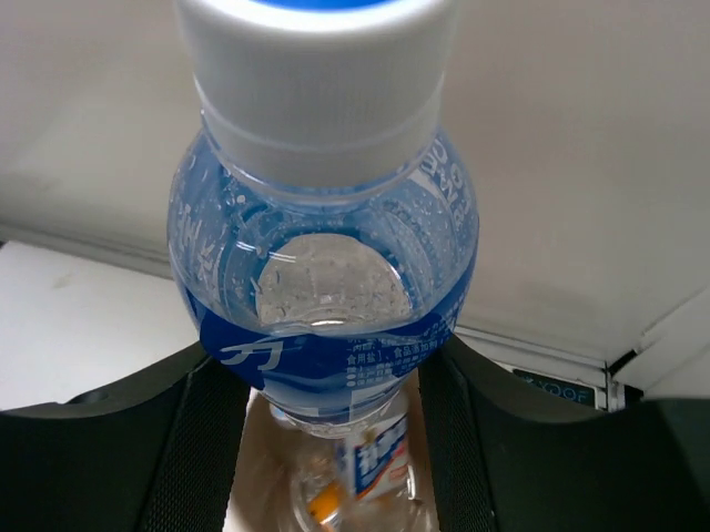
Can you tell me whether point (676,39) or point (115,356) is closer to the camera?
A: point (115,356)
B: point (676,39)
B: point (676,39)

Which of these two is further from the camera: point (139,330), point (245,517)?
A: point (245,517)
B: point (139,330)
B: point (139,330)

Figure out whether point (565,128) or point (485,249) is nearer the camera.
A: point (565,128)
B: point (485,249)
A: point (565,128)

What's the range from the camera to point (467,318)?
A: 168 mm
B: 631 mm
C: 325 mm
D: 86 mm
B: 631 mm

